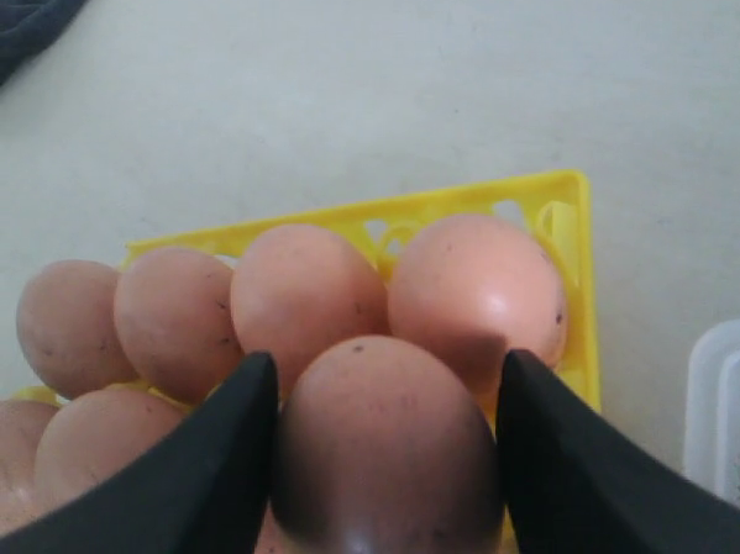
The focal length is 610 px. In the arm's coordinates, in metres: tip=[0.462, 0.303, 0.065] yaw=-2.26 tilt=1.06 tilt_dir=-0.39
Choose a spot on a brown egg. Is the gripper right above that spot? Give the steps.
Brown egg: at (384, 457)
Spot straight below the gripper: (390, 394)
Error right in the picture ≈ 0.010 m
Error up in the picture ≈ -0.018 m
Picture right, in the arm's axes = (cos(yaw), sin(yaw)) = (cos(-2.26), sin(-2.26)) = (-0.636, -0.772)
Picture up, in the arm's axes = (-sin(yaw), cos(yaw)) = (0.772, -0.636)
Move = error right · picture right + error up · picture up = 0.010 · (-0.636, -0.772) + (-0.018) · (0.772, -0.636) = (-0.020, 0.004) m
Target = tip + move = (0.462, 0.303) + (-0.020, 0.004) = (0.442, 0.307) m
Length of the move = √((-0.020)² + 0.004²) = 0.02040 m
Lined up (within 0.02 m)? 0.02040 ≥ 0.02, so no
